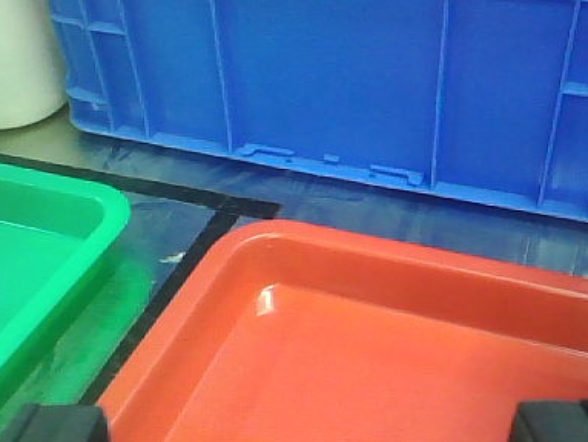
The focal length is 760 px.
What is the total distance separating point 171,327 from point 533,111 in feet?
0.751

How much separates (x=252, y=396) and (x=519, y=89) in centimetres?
21.9

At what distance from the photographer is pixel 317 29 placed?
44.2 centimetres

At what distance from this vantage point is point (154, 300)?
42.2 centimetres

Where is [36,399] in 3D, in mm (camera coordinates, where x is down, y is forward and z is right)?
(87, 370, -125)

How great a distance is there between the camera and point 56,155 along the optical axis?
0.547m

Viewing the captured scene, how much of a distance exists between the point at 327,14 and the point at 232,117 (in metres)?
0.104

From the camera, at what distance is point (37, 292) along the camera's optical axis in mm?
428

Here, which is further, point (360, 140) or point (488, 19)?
point (360, 140)

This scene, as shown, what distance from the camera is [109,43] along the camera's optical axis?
505 mm

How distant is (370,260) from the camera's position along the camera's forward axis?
1.285ft

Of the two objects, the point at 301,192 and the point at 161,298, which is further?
the point at 301,192

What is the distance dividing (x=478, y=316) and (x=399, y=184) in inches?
4.78

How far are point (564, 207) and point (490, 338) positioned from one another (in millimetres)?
111

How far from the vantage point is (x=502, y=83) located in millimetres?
418

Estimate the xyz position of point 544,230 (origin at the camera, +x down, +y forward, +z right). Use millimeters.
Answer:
(6, 445, 148)

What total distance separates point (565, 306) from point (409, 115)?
151mm

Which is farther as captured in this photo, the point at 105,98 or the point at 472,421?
the point at 105,98

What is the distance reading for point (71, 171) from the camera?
20.98 inches

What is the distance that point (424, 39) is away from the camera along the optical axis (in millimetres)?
420

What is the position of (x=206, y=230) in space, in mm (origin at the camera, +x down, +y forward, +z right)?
(6, 469, -54)

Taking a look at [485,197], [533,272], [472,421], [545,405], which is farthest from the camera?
[485,197]

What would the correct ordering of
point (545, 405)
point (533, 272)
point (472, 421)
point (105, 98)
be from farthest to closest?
point (105, 98)
point (533, 272)
point (472, 421)
point (545, 405)
